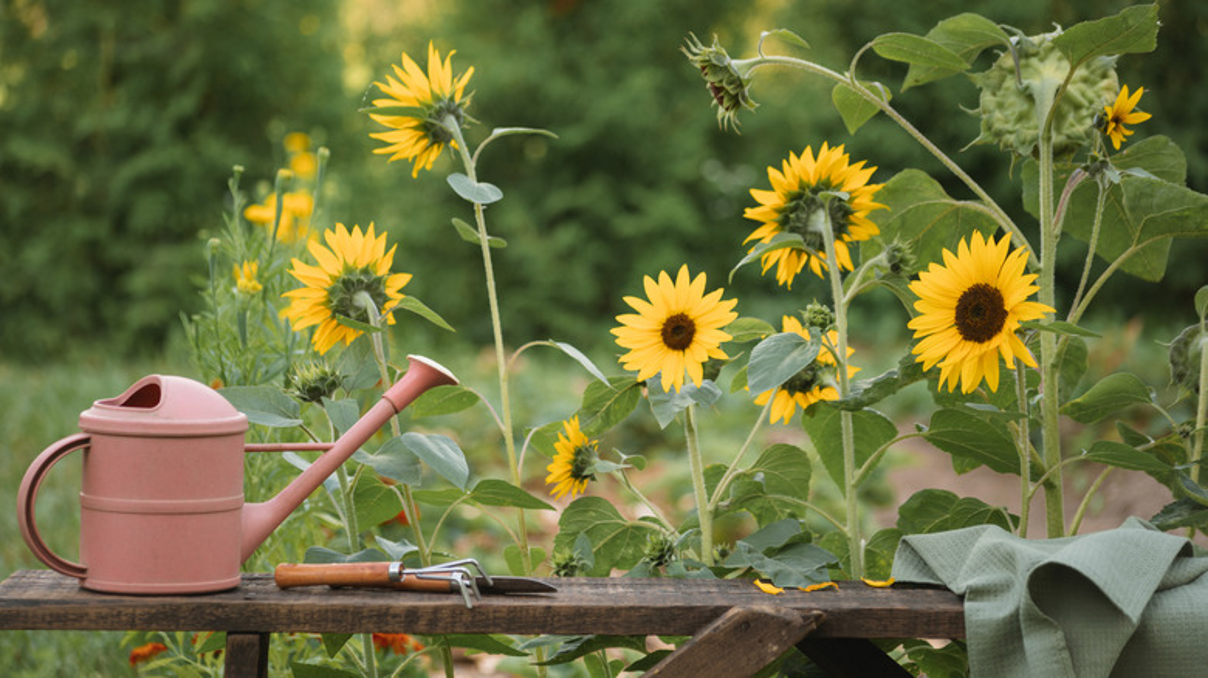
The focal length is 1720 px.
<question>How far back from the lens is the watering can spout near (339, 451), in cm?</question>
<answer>The camera is 154.5 cm from the watering can spout near (339, 451).</answer>
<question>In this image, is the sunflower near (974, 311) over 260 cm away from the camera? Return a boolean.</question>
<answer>False</answer>
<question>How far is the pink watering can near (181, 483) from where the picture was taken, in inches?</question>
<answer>56.9 in from the camera.</answer>
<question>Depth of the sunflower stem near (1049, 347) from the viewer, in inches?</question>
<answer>It's about 66.3 in away.</answer>
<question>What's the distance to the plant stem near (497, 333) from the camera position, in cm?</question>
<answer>Somewhere near 175.5 cm.</answer>
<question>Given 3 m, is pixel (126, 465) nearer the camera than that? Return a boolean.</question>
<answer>True</answer>
